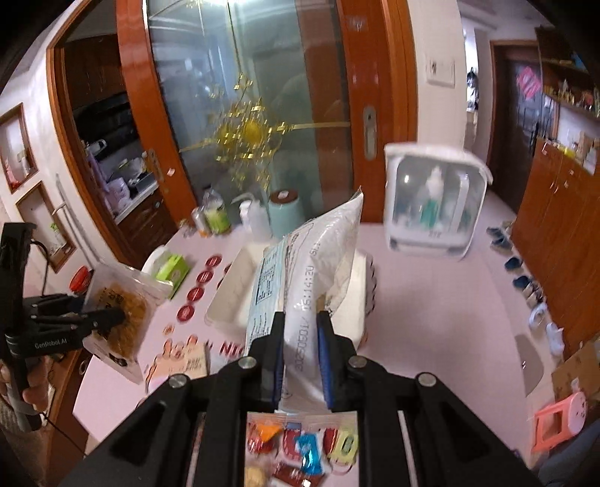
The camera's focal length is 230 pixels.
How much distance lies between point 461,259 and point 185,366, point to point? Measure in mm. 792 mm
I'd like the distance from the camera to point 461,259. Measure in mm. 563 mm
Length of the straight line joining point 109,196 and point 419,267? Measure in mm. 1743 mm
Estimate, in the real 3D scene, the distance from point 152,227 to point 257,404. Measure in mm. 1853 mm
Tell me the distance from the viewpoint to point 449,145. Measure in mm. 507 mm
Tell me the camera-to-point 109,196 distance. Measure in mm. 1095 mm
